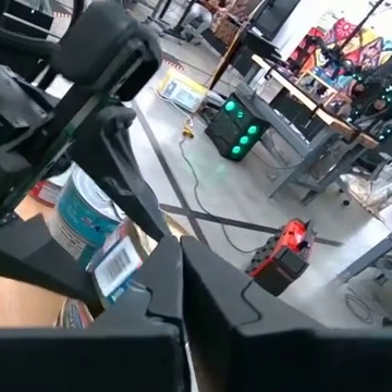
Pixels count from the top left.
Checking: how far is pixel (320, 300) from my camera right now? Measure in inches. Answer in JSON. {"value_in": 94.5}
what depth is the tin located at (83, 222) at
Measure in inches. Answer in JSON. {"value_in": 10.9}
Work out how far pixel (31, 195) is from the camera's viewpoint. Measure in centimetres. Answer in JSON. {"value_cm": 36.7}
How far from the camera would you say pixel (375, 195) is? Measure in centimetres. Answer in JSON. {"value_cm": 446.3}
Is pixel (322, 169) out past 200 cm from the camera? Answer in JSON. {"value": true}
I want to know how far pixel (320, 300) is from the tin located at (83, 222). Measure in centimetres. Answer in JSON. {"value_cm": 238.2}
